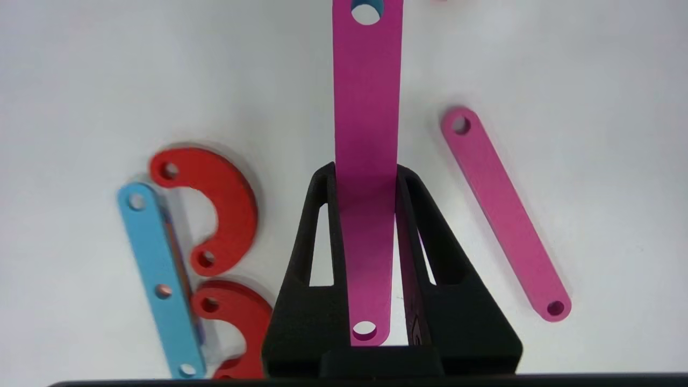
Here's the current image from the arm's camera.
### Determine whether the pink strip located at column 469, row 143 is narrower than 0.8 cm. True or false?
false

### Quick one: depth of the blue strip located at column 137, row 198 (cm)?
18.3

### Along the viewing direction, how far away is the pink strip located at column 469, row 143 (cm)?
17.1

